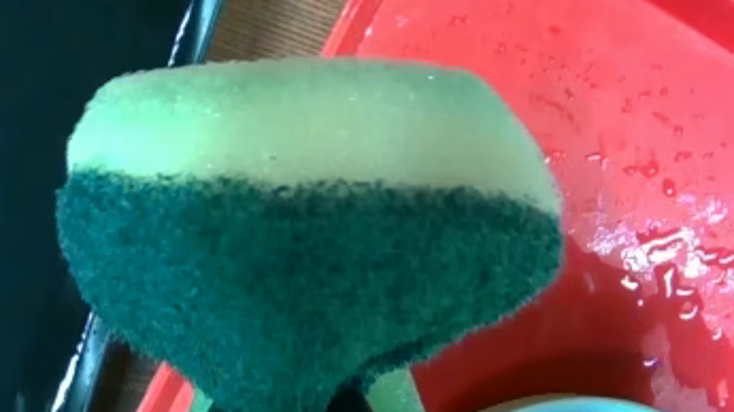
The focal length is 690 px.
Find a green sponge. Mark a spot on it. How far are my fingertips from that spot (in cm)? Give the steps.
Where the fingertips would meet: pixel (288, 405), depth ≈ 9.5 cm
Green sponge: pixel (309, 200), depth ≈ 6.8 cm
Ahead = object depth − fingertip depth = 6.8 − 9.5 = -2.7 cm
Right of the fingertips ≈ 0.2 cm
Down from the fingertips ≈ -3.0 cm
Straight-line distance = √(ahead² + right² + down²) = √((-2.7)² + 0.2² + (-3.0)²) = 4.0 cm
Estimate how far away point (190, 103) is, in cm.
7.4
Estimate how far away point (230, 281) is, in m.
0.07
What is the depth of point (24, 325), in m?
0.24
